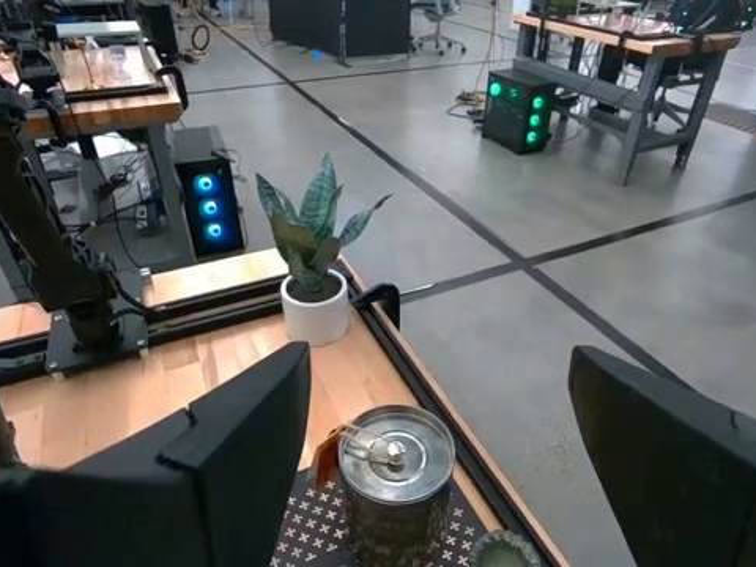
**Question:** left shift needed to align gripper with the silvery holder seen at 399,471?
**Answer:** Yep.

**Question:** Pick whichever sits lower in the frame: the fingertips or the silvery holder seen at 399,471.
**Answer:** The silvery holder seen at 399,471.

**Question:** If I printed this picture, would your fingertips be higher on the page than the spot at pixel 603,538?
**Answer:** Yep.

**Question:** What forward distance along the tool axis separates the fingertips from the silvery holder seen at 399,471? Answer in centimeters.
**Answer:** 16.3 centimeters.

